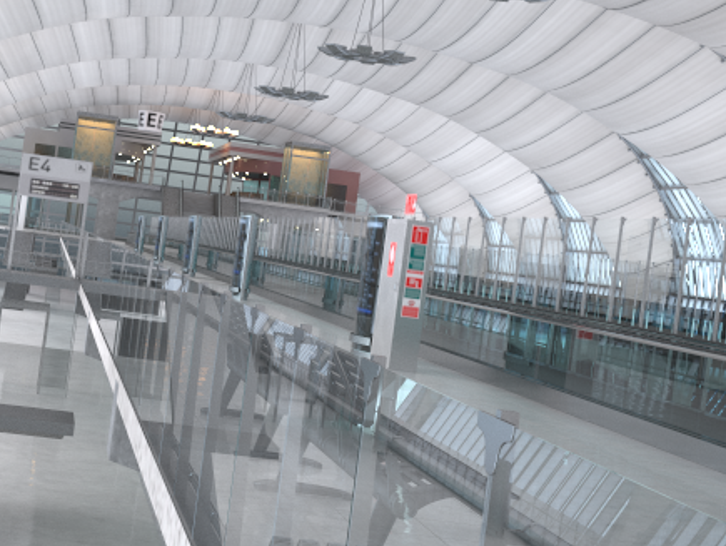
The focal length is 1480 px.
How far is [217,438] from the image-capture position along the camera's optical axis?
5862 millimetres

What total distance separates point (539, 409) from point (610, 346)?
3.52ft

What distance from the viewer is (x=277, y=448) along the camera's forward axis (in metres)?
4.48

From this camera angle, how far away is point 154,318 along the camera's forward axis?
980cm

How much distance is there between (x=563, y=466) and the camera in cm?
215

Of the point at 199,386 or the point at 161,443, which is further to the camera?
the point at 161,443

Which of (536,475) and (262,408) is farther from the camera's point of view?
(262,408)

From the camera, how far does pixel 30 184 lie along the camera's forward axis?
32.1m

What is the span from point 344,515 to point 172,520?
154 inches

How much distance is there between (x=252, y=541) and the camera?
15.5ft

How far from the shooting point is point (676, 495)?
33.2 feet

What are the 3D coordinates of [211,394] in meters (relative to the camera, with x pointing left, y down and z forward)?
(0.64, 0.51, 6.25)

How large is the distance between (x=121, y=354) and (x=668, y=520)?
37.6ft

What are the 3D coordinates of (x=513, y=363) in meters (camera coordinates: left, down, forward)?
(-1.72, 1.03, 17.42)

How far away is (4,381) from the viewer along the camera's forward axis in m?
53.8

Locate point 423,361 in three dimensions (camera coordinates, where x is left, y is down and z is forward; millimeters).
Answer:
(-796, 1190, 20261)

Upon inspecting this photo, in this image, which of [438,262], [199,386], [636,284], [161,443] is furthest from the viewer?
[438,262]

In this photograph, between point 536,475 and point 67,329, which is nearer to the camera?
point 536,475

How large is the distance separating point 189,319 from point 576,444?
563 centimetres

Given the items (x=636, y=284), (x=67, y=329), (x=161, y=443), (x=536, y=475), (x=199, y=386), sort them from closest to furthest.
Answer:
(x=536, y=475) → (x=199, y=386) → (x=161, y=443) → (x=636, y=284) → (x=67, y=329)

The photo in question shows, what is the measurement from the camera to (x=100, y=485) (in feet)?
117

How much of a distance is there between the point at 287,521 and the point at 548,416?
10651mm

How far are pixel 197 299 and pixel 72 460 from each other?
32.4 metres
